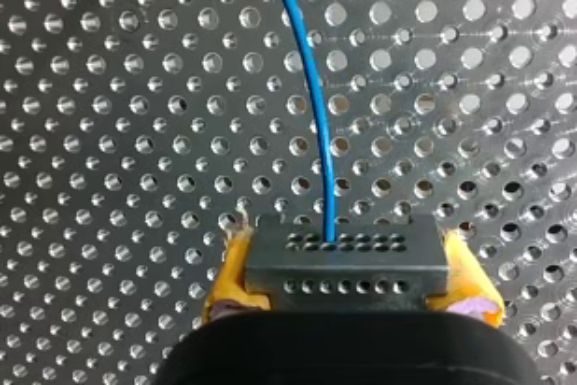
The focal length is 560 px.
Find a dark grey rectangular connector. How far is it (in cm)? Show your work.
Position in the image: (374, 271)
Edges: (247, 262), (445, 262)
Size in the image = 445 − 247 = 198 px
True size ≈ 3.9 cm
Distance = focal length × true size ÷ size in the image = 560 × 3.9 ÷ 198 = 11.0 cm
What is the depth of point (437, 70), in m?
0.250
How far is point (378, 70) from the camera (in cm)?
25.4
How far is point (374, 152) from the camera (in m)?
0.266
